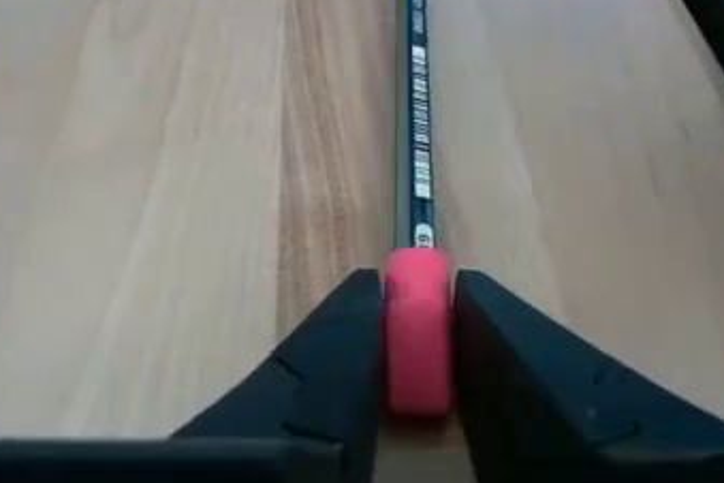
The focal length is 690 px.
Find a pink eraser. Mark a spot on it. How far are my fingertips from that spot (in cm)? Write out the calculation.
Where the fingertips would meet: at (414, 316), depth ≈ 11.0 cm
Pink eraser: at (417, 295), depth ≈ 10.0 cm
Forward = object depth - fingertip depth = 10.0 - 11.0 = -1.0 cm
Right of the fingertips ≈ 0.0 cm
Down from the fingertips ≈ -0.4 cm
Straight-line distance = √(forward² + right² + down²) = √((-1.0)² + 0.0² + (-0.4)²) = 1.1 cm
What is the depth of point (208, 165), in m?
0.138
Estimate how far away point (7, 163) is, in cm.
14.0
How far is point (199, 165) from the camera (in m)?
0.138
